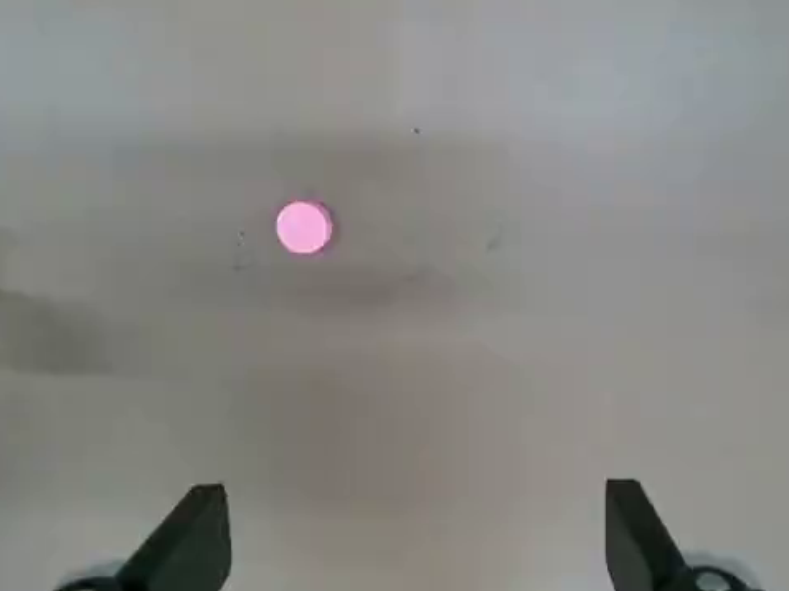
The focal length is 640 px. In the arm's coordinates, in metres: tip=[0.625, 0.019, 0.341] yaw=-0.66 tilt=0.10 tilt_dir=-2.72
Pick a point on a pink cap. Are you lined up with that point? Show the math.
Pink cap: at (302, 228)
Spot straight below the gripper: (468, 245)
Error right in the picture ≈ -0.121 m
Error up in the picture ≈ 0.015 m
Picture right, in the arm's axes = (cos(yaw), sin(yaw)) = (cos(-0.66), sin(-0.66)) = (0.790, -0.613)
Picture up, in the arm's axes = (-sin(yaw), cos(yaw)) = (0.613, 0.790)
Move = error right × picture right + error up × picture up = -0.121 × (0.790, -0.613) + 0.015 × (0.613, 0.790) = (-0.086, 0.086) m
New position = tip + move = (0.625, 0.019) + (-0.086, 0.086) = (0.539, 0.105) m
Length of the move = √((-0.086)² + 0.086²) = 0.122 m
Lined up (within 0.02 m)? 0.122 ≥ 0.02, so no
